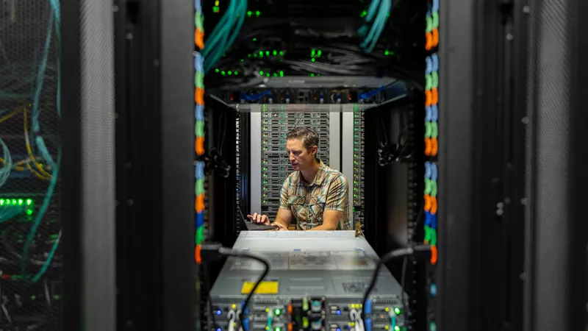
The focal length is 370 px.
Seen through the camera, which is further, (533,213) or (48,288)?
(48,288)

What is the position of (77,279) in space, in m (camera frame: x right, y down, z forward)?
(-0.47, 0.25, 0.81)

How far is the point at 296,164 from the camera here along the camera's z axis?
241cm

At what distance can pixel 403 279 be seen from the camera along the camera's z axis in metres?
1.02

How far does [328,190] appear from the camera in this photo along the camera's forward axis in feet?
7.47

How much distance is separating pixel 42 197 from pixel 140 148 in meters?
0.52

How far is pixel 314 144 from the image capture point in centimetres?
245

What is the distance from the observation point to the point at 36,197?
1.11m

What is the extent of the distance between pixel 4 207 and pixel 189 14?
2.80ft

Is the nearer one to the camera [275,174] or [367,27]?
[367,27]

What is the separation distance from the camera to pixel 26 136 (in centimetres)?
110

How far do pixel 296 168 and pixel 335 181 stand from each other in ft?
0.95

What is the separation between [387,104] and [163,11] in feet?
2.72

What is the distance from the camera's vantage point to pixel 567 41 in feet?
2.59

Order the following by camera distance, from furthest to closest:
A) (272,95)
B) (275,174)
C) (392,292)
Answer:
(275,174)
(272,95)
(392,292)

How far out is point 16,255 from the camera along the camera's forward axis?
3.69ft

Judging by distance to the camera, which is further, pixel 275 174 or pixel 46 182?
pixel 275 174

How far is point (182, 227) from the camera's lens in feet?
2.67

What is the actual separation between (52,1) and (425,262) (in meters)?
1.24

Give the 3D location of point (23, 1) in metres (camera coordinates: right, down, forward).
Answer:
(-0.77, -0.47, 1.06)

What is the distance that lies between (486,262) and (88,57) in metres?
0.97

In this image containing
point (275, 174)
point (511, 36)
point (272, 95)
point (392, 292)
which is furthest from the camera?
point (275, 174)

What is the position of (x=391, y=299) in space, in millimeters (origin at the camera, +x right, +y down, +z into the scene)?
(275, 379, 1050)
